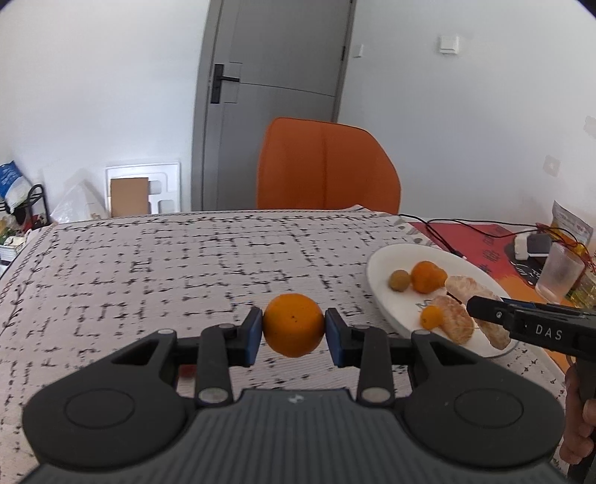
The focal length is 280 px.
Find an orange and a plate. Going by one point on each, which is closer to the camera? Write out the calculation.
Orange: at (292, 318), depth ≈ 13.0 cm
Plate: at (396, 254), depth ≈ 34.1 cm
Comparison: 13.0 < 34.1
Closer to the camera: orange
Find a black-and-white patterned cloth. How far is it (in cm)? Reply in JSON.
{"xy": [88, 288], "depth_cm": 24.1}
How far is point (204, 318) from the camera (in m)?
0.242
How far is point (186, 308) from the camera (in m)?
0.248
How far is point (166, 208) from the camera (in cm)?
154.1
